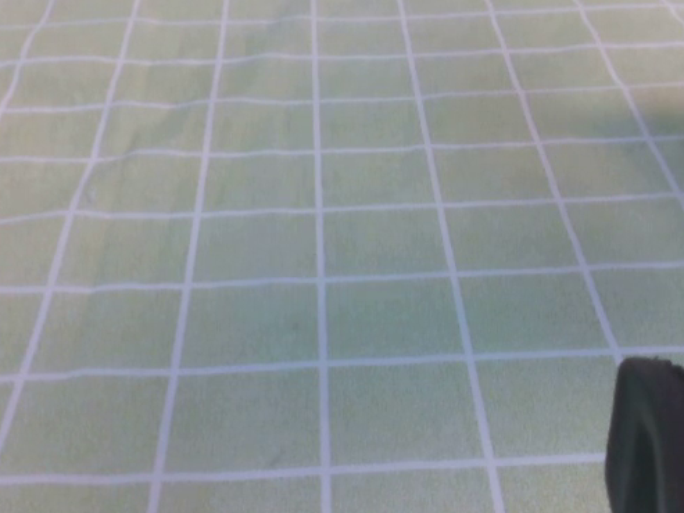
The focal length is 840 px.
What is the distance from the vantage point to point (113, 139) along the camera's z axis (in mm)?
402

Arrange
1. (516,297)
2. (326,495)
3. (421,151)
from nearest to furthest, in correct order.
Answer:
(326,495)
(516,297)
(421,151)

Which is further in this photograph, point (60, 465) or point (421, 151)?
point (421, 151)

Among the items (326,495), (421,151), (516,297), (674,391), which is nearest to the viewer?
(674,391)

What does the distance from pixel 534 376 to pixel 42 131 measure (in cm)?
26.6

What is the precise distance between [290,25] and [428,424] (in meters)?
0.29

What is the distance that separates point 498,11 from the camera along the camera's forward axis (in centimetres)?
47.9

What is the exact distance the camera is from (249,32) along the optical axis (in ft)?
1.56

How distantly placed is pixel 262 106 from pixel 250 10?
4.24 inches

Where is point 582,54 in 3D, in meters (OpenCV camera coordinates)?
(0.126, -0.106, 0.436)

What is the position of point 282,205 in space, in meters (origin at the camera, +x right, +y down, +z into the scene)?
(-0.025, -0.022, 0.357)

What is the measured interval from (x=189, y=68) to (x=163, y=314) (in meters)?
0.18

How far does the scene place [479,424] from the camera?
0.27 m

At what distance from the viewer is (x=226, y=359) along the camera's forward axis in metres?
0.29

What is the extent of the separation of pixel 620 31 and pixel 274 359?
284mm

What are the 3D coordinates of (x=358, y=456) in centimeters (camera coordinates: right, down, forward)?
(0.5, 6.3, 26.2)

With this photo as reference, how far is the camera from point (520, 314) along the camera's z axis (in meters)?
0.30

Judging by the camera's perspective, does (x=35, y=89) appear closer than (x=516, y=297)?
No

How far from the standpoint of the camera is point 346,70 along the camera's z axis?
44.0 cm

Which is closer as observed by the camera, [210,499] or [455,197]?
[210,499]

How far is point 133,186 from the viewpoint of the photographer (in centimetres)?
37.3

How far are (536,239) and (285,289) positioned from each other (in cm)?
10.2

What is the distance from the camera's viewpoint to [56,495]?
0.26m
